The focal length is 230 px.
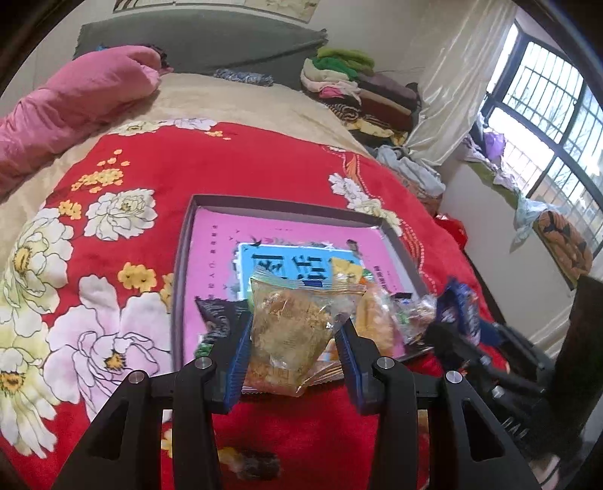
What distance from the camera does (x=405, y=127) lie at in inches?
62.23

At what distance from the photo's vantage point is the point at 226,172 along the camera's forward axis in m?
0.373

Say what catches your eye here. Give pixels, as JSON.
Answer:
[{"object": "clear bag", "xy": [298, 328]}]

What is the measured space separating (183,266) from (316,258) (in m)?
0.161

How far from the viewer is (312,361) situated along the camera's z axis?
0.321 feet

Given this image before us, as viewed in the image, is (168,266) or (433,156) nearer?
(168,266)

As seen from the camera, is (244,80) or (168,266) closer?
(168,266)

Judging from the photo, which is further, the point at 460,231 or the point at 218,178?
the point at 460,231

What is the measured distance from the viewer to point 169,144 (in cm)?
37.5

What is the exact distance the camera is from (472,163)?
1.334m

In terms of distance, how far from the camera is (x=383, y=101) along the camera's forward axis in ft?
4.814

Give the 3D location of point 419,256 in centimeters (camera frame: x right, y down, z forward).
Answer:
(20.6, 1.8, 36.9)

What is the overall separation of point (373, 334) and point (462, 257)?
376mm

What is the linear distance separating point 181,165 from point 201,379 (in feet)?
1.229

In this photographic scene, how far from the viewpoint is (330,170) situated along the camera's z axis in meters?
0.513

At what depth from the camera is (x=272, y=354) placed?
0.327ft

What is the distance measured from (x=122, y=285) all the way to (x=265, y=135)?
0.488 metres

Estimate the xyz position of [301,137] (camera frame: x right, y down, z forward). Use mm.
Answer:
(2, -326, 655)
